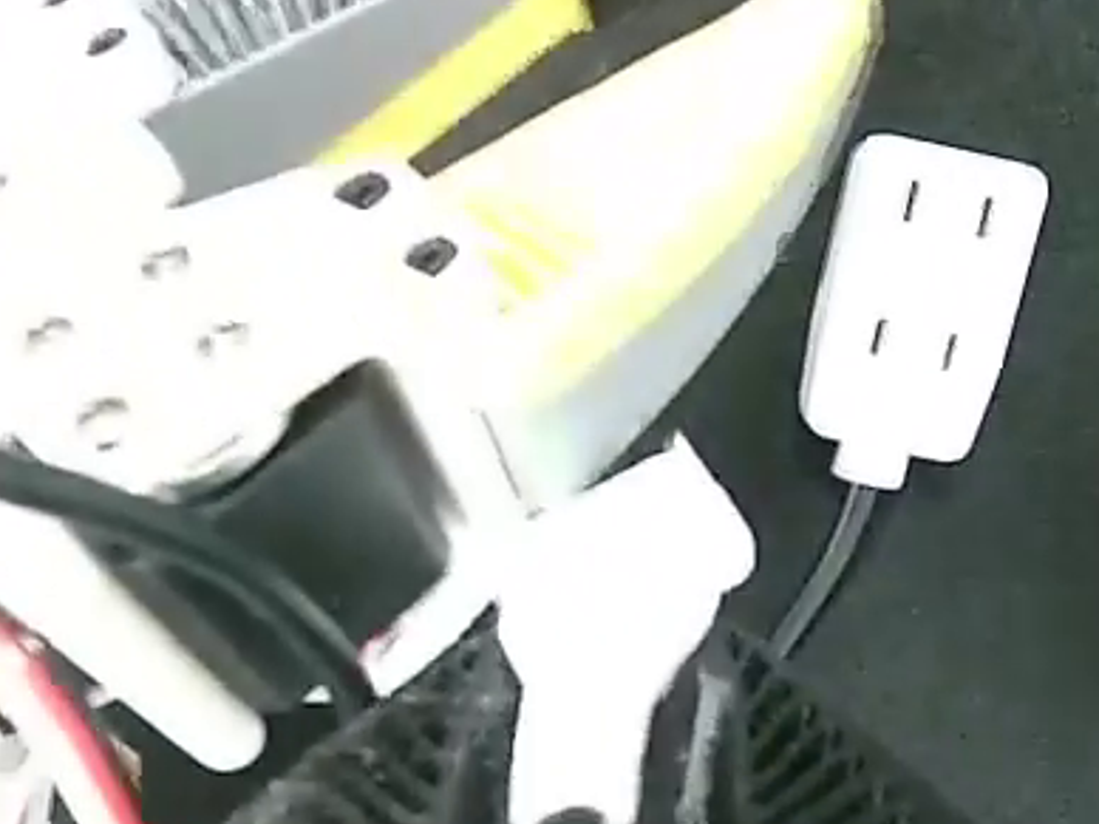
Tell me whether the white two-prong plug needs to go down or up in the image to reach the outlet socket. Up
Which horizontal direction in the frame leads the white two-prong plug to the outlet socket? Right
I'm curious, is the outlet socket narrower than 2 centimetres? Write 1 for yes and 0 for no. 0
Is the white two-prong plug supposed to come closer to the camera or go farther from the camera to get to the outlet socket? Farther
